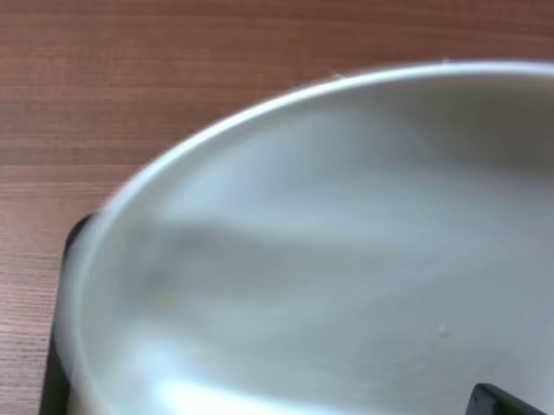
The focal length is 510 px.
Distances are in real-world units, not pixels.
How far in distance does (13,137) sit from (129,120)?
0.088 m

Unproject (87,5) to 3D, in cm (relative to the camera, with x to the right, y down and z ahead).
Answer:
(-16.1, -17.2, 42.2)

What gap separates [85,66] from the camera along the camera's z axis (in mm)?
399

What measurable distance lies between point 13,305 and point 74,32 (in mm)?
230

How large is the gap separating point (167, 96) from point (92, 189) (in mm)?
97

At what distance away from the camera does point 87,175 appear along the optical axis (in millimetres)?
362

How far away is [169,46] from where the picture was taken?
0.418 m

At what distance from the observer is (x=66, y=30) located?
41.0cm

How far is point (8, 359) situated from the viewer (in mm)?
304

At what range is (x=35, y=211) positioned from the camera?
0.345 meters

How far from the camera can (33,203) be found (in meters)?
0.347

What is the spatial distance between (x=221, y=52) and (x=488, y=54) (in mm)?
226

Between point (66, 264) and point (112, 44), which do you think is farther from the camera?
point (112, 44)

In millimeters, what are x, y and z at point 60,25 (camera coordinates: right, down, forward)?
(-180, -151, 410)

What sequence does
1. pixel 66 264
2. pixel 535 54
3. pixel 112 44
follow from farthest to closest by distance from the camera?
pixel 535 54
pixel 112 44
pixel 66 264

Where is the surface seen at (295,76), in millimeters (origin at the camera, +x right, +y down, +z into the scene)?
(13, -106, 424)

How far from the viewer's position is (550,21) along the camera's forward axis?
0.487m

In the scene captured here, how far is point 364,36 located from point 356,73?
0.039 meters

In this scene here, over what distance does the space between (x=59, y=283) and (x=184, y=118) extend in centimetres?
15.6

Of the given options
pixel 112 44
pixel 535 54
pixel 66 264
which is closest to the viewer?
pixel 66 264

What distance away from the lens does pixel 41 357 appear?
0.307m
